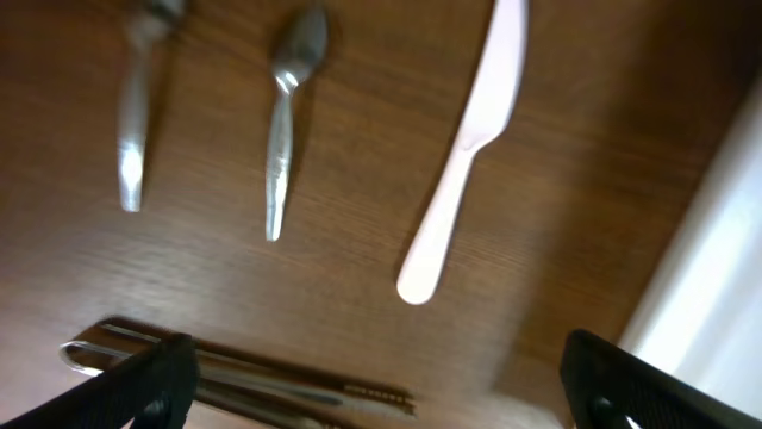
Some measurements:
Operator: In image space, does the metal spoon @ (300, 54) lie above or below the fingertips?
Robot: Above
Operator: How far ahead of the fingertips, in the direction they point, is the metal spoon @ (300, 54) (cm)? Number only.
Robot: 15.4
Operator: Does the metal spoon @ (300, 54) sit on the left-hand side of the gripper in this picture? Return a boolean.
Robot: True
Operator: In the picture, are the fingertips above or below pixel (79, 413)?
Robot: Above
